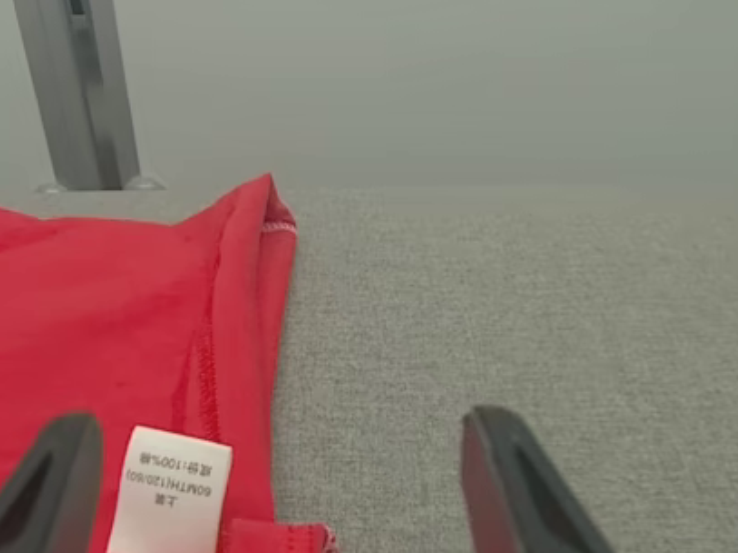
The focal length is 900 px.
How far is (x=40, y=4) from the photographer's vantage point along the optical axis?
2.198 ft

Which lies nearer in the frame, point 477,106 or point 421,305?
point 421,305

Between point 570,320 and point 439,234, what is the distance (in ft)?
0.282

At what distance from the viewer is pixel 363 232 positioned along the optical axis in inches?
15.15

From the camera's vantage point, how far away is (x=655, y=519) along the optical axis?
23.5cm

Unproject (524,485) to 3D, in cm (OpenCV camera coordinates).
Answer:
(1.5, 2.1, 9.1)

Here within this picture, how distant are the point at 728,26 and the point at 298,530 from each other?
0.592 m

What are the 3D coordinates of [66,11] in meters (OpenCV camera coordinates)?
(-0.231, -0.201, 0.678)

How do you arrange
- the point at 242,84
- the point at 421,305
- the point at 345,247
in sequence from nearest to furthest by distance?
1. the point at 421,305
2. the point at 345,247
3. the point at 242,84

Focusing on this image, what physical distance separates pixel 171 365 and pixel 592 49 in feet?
1.642

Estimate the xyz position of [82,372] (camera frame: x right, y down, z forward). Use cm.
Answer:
(-9.0, 3.0, 27.2)

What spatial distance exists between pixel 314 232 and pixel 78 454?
0.292m

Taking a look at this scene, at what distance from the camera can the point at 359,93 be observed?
0.703 meters

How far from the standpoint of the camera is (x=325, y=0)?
0.669 meters

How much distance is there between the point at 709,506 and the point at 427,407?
81mm

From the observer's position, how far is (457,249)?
372mm

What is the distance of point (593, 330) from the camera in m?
0.312

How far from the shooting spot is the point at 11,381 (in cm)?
27.0

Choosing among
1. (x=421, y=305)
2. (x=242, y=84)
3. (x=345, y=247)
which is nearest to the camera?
(x=421, y=305)

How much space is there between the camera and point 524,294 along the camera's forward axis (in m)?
0.335

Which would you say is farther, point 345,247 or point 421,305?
point 345,247

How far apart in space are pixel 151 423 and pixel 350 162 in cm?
50.6
